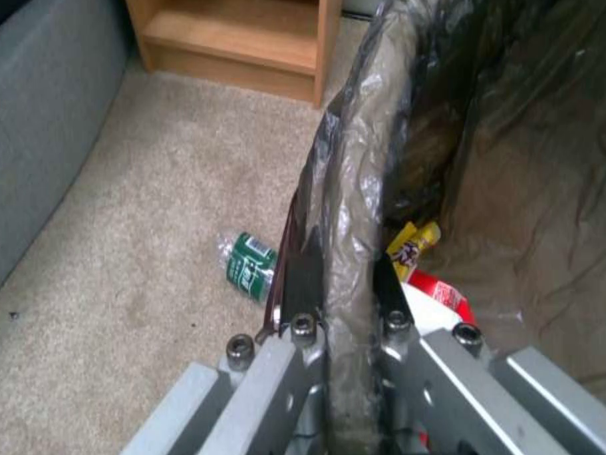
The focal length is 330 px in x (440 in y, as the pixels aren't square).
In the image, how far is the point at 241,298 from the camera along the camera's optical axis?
0.462 m

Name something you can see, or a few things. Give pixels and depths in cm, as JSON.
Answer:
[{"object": "green-labelled bottle", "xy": [247, 266], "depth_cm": 44.5}]

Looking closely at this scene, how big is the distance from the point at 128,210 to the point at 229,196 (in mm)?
162

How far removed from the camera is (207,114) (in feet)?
2.146

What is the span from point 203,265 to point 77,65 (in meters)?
0.335

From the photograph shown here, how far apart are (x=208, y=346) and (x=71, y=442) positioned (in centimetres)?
16.5

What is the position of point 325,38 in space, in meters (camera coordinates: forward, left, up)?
(0.615, -0.042, 0.266)

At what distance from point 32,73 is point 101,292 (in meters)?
0.253

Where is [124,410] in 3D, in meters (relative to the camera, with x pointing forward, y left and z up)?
(0.380, 0.212, -0.163)

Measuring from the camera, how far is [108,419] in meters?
0.374

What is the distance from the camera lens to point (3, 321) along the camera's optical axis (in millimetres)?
423

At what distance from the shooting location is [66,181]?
0.533 m

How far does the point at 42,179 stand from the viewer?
0.490 metres

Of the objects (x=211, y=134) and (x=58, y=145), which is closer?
(x=58, y=145)

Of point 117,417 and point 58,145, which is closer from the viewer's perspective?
point 117,417

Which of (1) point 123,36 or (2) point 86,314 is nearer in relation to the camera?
(2) point 86,314

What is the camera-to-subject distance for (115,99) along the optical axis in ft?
2.141

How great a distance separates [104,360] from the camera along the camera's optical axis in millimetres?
406
